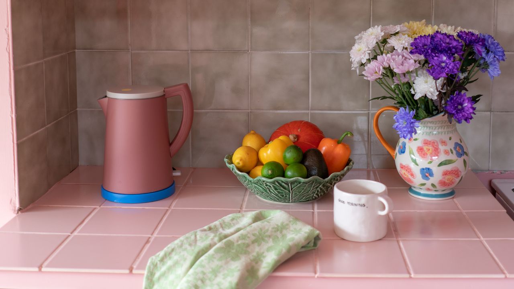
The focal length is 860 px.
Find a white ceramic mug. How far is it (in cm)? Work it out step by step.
Position in the image: (361, 210)
Edges: (358, 179), (363, 241)
Apparent size = √((363 - 358)² + (241 - 179)²) = 62 px
Physical size ≈ 10.6 cm
Depth = focal length · physical size / apparent size = 860 · 10.6 / 62 = 147.0 cm
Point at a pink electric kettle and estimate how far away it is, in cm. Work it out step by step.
Position in the image: (141, 142)
Edges: (130, 202), (150, 86)
Apparent size = √((150 - 130)² + (202 - 86)²) = 118 px
Physical size ≈ 22.7 cm
Depth = focal length · physical size / apparent size = 860 · 22.7 / 118 = 165.4 cm
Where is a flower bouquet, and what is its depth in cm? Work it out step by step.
Position in the image: (427, 95)
Edges: (419, 21), (436, 197)
Apparent size = √((436 - 419)² + (197 - 21)²) = 177 px
Physical size ≈ 32.9 cm
Depth = focal length · physical size / apparent size = 860 · 32.9 / 177 = 159.9 cm
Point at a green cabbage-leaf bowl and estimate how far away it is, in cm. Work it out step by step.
Position in the image: (288, 185)
Edges: (241, 183), (339, 181)
Apparent size = √((339 - 241)² + (183 - 181)²) = 98 px
Physical size ≈ 18.3 cm
Depth = focal length · physical size / apparent size = 860 · 18.3 / 98 = 160.6 cm
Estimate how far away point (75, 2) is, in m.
1.828
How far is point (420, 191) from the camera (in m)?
1.685
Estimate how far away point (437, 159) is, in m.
1.629
